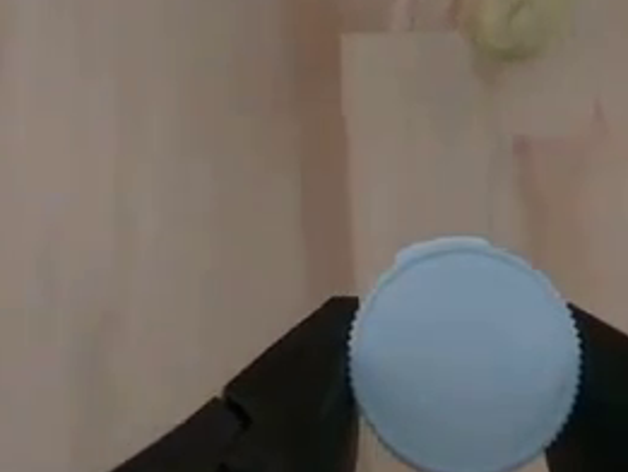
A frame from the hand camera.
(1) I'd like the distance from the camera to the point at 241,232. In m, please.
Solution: 0.208 meters
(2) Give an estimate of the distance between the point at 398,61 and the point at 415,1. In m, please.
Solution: 0.020 meters
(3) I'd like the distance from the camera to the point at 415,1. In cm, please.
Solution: 22.4 centimeters
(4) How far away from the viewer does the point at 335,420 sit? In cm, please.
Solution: 8.4 centimeters
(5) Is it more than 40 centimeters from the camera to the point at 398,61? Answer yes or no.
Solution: no
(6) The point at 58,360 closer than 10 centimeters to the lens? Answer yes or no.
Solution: no
